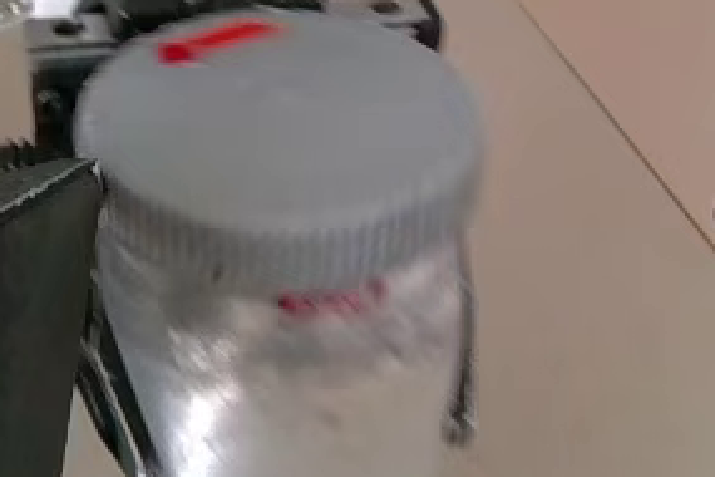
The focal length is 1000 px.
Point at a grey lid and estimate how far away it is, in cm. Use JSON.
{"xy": [294, 156], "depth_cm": 10.9}
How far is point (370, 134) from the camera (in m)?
0.113
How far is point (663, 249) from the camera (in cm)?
41.4
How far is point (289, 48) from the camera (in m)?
0.129
